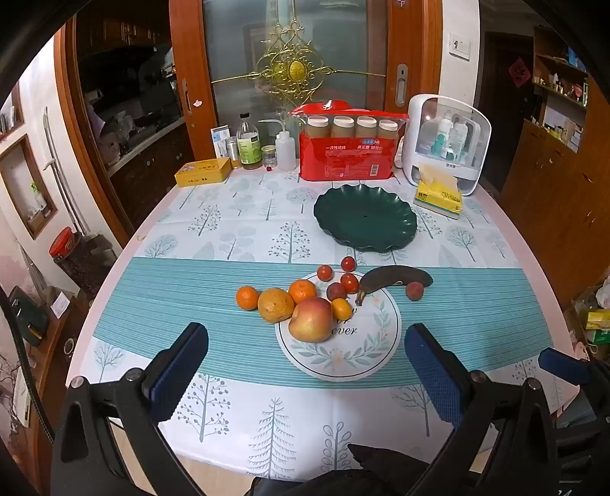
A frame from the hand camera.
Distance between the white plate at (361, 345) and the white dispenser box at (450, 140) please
Roughly 641 millimetres.
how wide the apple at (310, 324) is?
Around 58 millimetres across.
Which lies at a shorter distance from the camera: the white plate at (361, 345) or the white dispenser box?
The white plate, by the look of it.
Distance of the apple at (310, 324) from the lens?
It's roughly 302 millimetres from the lens.
